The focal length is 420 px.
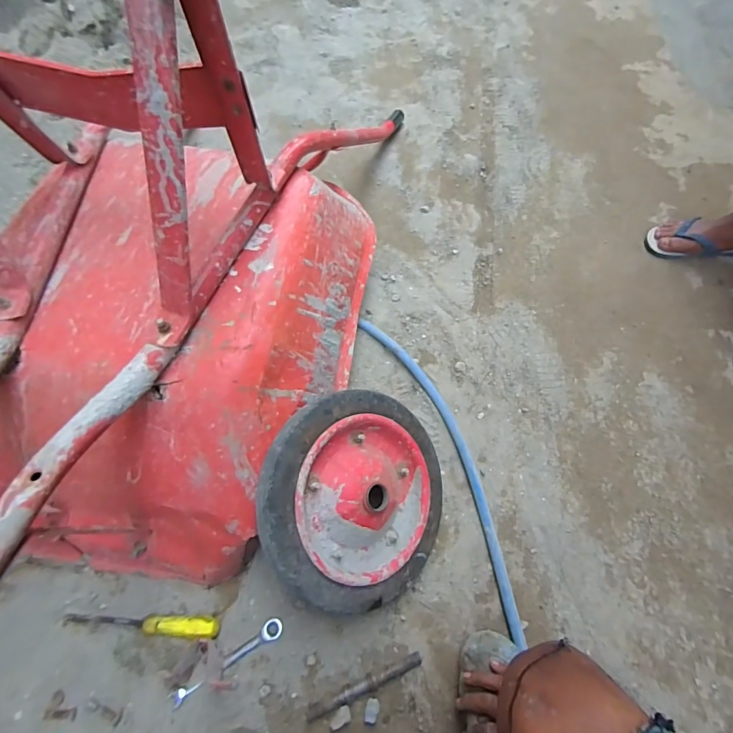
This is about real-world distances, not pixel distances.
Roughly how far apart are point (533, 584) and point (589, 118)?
49.09 inches

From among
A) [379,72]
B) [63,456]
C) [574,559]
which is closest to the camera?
[63,456]

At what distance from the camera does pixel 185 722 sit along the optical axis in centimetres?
54.4

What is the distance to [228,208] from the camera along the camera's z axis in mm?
631

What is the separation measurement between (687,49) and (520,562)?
5.895 ft

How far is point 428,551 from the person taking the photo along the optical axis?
0.626 meters

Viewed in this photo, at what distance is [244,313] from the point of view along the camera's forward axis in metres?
0.552

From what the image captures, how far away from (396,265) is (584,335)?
1.390ft

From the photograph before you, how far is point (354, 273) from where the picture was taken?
2.547ft

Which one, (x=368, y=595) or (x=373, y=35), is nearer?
(x=368, y=595)

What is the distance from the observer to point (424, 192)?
1.047 m

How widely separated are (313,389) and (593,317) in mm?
634

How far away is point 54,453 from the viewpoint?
395 millimetres

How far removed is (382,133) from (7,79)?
706 mm

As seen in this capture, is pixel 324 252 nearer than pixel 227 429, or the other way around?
pixel 227 429

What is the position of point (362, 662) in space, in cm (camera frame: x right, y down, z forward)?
(-0.5, 41.8, 58.5)

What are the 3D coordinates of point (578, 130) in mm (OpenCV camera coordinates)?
(595, -661, 1164)

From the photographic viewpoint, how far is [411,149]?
3.660 ft

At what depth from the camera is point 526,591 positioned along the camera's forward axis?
2.088 ft

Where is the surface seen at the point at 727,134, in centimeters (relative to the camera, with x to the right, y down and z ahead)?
(100.7, -64.7, 116.0)

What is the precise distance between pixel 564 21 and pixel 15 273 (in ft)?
5.990

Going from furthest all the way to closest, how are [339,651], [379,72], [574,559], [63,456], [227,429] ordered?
[379,72]
[574,559]
[339,651]
[227,429]
[63,456]

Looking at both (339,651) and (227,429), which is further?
(339,651)
